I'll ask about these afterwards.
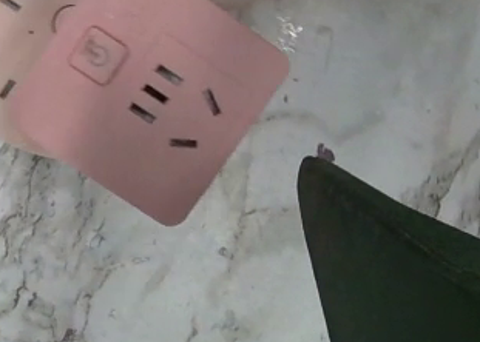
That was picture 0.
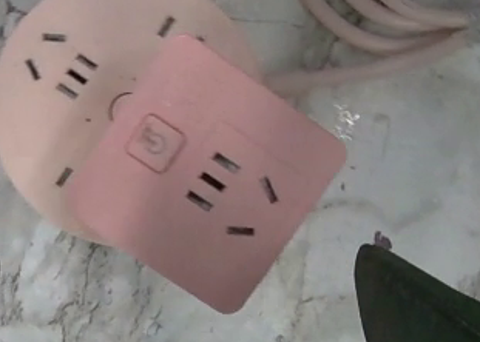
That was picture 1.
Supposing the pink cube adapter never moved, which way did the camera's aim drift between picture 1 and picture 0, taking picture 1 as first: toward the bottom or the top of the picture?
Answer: The bottom
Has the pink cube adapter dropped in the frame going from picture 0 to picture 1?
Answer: Yes
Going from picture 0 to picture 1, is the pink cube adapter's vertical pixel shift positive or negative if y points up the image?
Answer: Negative
